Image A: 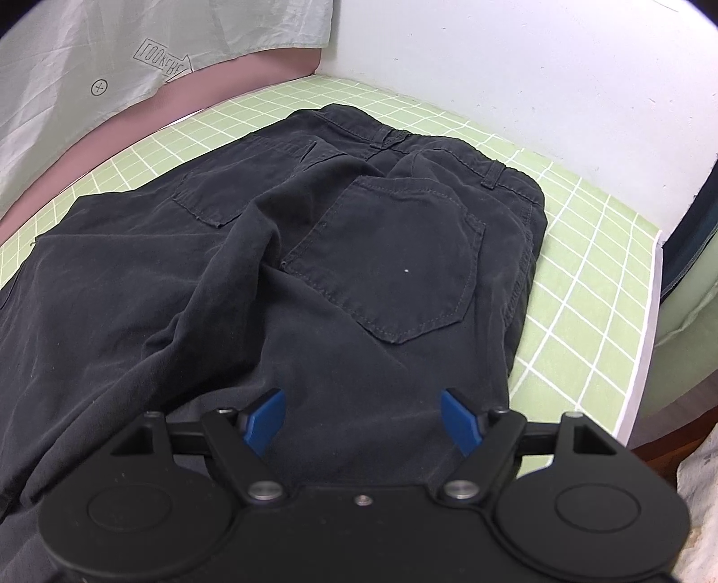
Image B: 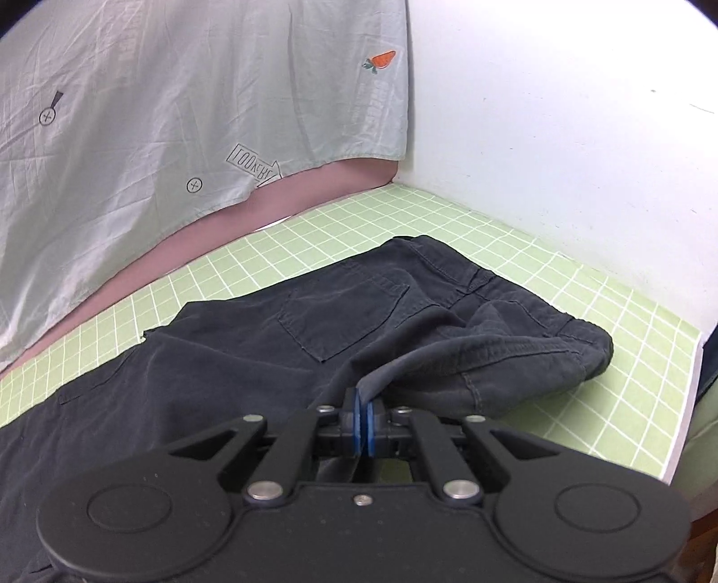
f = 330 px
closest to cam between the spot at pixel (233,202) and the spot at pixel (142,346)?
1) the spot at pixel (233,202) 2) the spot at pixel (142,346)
2
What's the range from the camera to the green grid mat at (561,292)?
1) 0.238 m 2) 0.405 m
2
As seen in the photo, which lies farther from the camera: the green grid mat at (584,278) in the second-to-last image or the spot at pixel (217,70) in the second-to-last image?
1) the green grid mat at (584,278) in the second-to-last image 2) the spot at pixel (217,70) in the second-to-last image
2
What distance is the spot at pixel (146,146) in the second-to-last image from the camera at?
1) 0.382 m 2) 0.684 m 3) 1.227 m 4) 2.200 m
1
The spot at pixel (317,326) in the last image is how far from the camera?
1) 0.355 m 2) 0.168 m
1
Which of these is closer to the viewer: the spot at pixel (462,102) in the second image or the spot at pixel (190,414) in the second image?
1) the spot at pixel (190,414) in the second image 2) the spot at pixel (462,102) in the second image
1
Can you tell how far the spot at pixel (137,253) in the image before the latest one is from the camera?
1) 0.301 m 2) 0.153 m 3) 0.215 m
3
